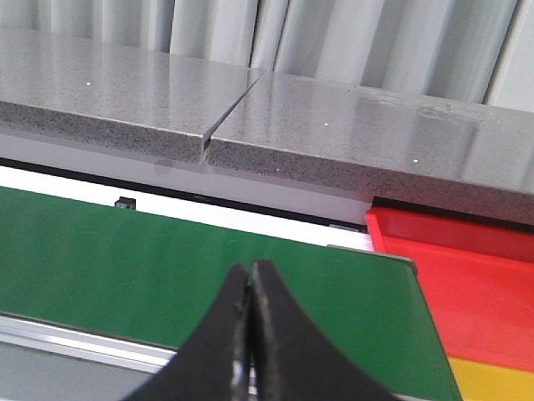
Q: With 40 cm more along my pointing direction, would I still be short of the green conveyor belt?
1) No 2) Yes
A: 1
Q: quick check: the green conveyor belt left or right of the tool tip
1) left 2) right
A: 1
